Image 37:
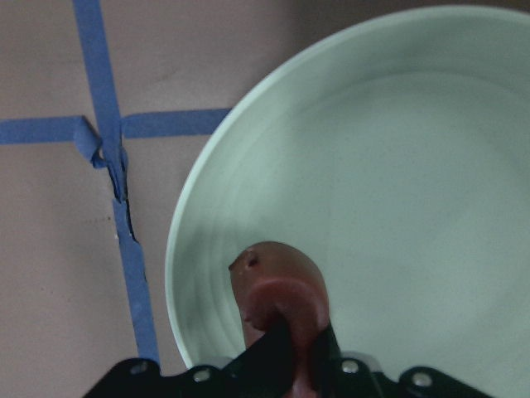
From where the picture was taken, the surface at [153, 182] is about 6 in away.
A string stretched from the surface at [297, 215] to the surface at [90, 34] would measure 4 in.
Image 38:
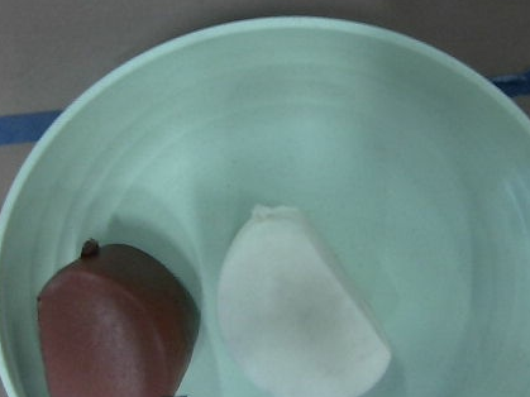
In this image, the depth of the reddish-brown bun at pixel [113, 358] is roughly 7 in.
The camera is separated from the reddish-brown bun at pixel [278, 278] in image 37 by 5 in.
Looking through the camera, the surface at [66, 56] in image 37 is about 6 in away.
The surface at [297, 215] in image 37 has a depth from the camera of 6 in.
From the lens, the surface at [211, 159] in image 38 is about 8 in away.
